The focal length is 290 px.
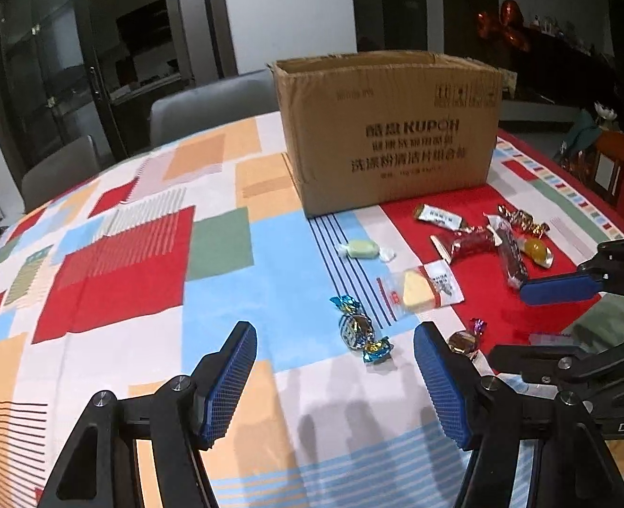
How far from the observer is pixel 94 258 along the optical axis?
12.72 inches

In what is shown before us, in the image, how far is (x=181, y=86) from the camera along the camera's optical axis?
2596 mm

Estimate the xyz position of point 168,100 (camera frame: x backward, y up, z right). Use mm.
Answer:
(-633, 406, -393)

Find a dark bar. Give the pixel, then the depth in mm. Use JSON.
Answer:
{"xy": [511, 256], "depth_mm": 206}

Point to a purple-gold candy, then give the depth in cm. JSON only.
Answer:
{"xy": [465, 339], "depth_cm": 17.0}

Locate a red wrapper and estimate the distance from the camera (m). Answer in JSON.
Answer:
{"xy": [469, 245], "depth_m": 0.230}

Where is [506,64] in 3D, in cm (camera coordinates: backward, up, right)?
(-187.1, 183.1, 181.3)

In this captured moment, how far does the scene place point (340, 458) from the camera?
140mm

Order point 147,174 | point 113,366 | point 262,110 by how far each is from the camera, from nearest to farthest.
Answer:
point 113,366 → point 147,174 → point 262,110

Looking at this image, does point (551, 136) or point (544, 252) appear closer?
point (544, 252)

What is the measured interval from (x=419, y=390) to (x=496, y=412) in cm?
11.7

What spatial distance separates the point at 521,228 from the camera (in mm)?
246

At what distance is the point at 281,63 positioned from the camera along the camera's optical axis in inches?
11.94

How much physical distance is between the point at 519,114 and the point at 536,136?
1.275ft

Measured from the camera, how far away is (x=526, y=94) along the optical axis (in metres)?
1.979

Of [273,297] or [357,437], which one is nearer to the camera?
[357,437]

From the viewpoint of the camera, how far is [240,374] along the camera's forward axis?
0.095 m

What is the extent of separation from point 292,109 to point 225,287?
0.165 m

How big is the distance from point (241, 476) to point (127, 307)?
0.201 m

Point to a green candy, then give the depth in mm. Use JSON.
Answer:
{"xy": [365, 250], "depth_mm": 251}

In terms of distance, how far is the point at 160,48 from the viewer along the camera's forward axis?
2497 millimetres

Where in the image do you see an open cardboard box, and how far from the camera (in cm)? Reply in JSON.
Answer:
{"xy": [388, 133], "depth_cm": 24.8}

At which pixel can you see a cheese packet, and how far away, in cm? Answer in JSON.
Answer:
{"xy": [421, 290], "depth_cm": 20.9}
